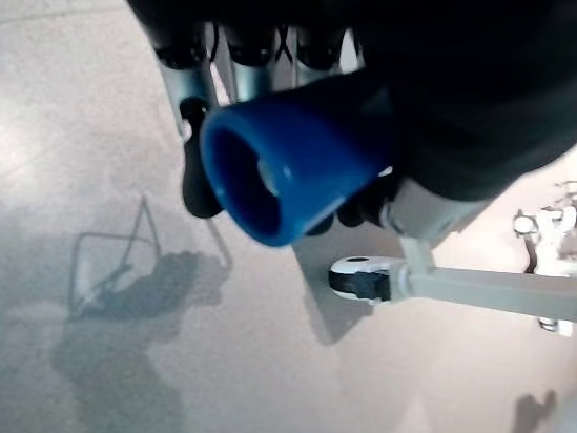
delta depth the surface at (x=315, y=251) vs the surface at (x=89, y=291)?
Answer:
172 mm.
Can you tell how far the surface at (x=201, y=213) is from the camera?
Answer:
123 mm.
How much distance separates the camera from the surface at (x=527, y=222)?
Answer:
1036 mm.
Can you tell me whether the surface at (x=286, y=252) or the surface at (x=27, y=260) is closer to the camera?
Answer:
The surface at (x=27, y=260).
